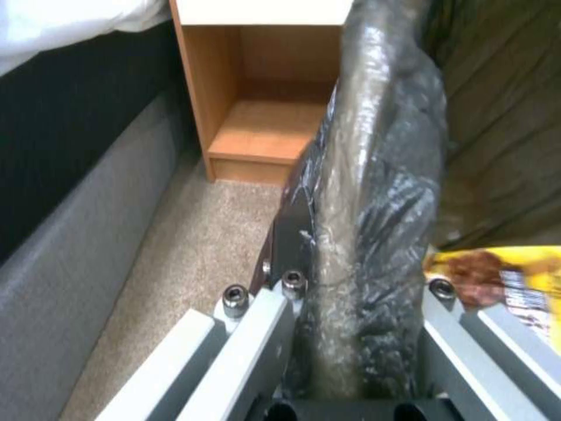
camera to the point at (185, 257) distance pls approximately 506 mm
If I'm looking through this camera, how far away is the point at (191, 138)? approximately 700 mm
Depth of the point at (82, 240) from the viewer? approximately 385 mm
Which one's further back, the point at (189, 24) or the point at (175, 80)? the point at (175, 80)
